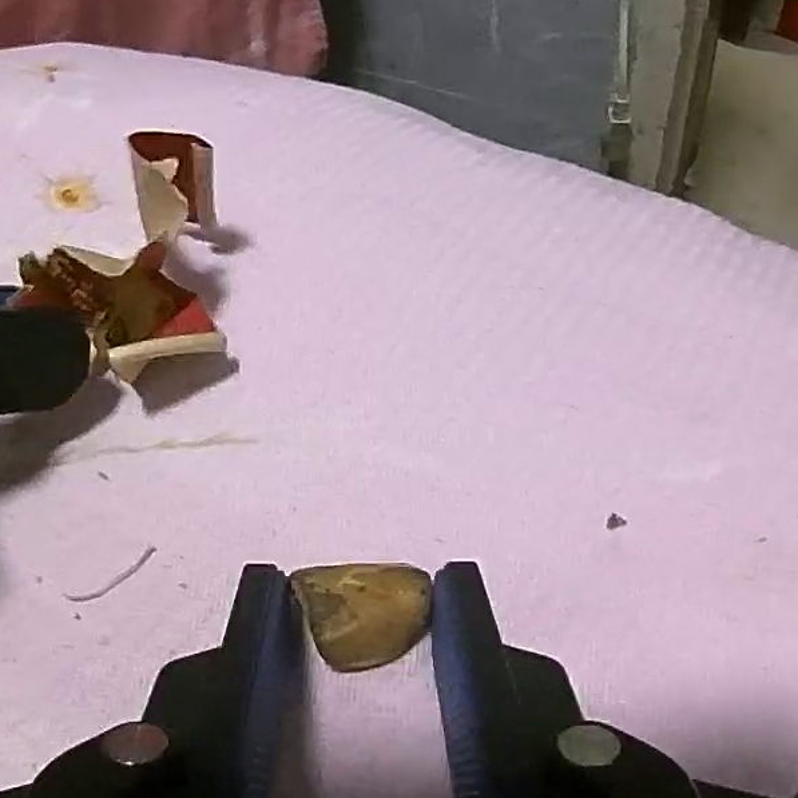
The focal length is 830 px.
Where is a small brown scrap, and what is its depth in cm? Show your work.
Pixel: (360, 615)
Edges: (361, 563), (361, 673)
Apparent size = 673 - 563 = 110 px
Physical size ≈ 1.6 cm
Depth = focal length · physical size / apparent size = 830 · 1.6 / 110 = 12.1 cm
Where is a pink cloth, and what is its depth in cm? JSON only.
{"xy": [755, 423], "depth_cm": 13.4}
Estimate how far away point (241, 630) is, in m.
0.10
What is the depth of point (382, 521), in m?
0.13
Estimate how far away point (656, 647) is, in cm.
11.0
